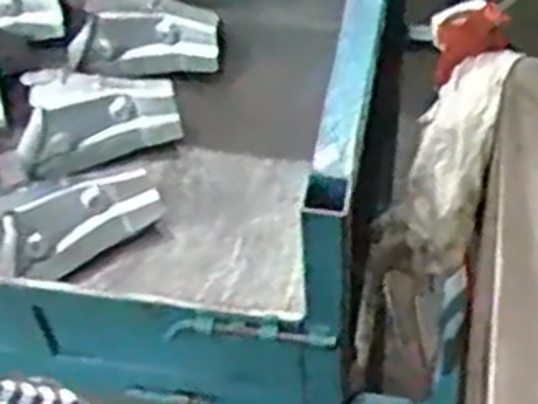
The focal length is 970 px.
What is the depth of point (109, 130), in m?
1.285
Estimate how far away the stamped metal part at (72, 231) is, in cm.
122.5
